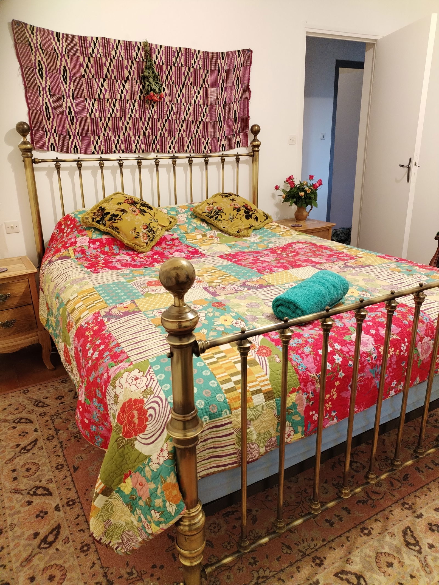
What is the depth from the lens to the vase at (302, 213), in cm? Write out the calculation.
Opposite edges: (296, 220), (313, 206)
Actual size parallel to the image plane ≈ 18.8 cm
Apparent size = √((313 - 296)² + (220 - 206)²) = 22 px
Focal length ≈ 440 px
Depth = focal length × actual size / apparent size = 440 × 18.8 / 22 = 376.0 cm
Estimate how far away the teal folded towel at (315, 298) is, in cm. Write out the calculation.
Opposite edges: (277, 317), (344, 277)
Actual size parallel to the image plane ≈ 27.6 cm
Apparent size = √((344 - 277)² + (317 - 277)²) = 78 px
Depth = focal length × actual size / apparent size = 440 × 27.6 / 78 = 155.7 cm
